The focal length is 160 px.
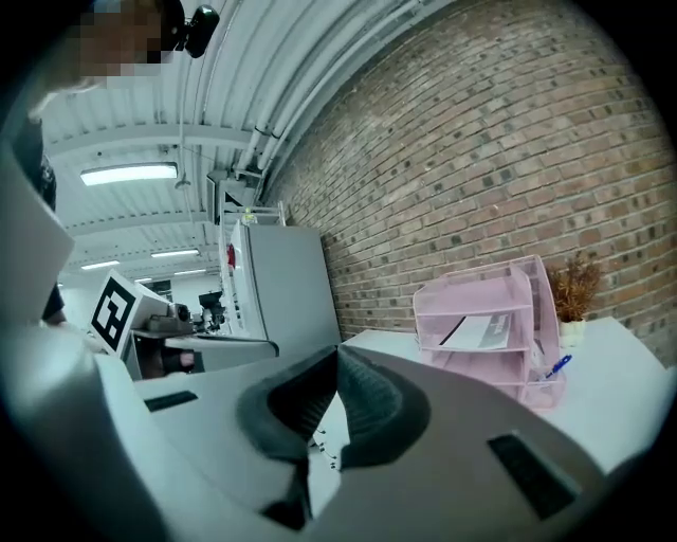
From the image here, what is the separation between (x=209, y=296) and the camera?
5.065 meters

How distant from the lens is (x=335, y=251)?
1.105 meters

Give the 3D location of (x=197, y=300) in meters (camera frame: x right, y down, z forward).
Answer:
(-4.948, 1.142, 4.554)

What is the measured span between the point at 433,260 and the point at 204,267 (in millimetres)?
5416

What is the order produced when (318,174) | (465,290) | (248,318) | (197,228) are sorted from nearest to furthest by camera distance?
(465,290) → (248,318) → (318,174) → (197,228)

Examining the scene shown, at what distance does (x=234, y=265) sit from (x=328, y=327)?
72.7cm

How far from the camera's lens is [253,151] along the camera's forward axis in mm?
1270

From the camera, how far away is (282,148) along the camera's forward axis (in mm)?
1553

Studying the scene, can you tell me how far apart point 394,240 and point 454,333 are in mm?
543

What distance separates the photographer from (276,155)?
1625mm

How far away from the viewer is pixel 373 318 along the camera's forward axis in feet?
3.003

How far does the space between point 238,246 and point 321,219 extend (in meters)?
0.630

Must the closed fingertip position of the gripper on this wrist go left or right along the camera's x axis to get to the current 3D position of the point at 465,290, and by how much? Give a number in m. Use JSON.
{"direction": "right", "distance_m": 0.380}

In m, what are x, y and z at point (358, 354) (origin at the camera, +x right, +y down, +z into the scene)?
(0.014, 0.055, 0.095)

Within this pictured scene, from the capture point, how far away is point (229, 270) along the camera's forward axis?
3.710 feet

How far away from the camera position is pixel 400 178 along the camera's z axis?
69.4 centimetres

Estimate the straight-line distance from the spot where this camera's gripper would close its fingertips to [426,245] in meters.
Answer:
0.696

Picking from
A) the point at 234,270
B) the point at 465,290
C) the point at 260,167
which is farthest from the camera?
the point at 260,167

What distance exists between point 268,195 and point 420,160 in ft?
6.773

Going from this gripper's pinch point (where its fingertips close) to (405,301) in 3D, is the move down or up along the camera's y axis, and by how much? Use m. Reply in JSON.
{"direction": "down", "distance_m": 0.113}

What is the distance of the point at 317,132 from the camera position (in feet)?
3.655

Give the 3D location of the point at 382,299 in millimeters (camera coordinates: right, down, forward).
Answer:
(253, 173, 858)

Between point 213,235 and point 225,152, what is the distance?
265.5cm

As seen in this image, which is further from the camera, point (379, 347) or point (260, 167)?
point (260, 167)

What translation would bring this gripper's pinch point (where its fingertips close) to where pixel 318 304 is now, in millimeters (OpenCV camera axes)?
(-106, 179, 890)

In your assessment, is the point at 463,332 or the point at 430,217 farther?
the point at 430,217

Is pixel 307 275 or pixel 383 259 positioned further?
pixel 307 275
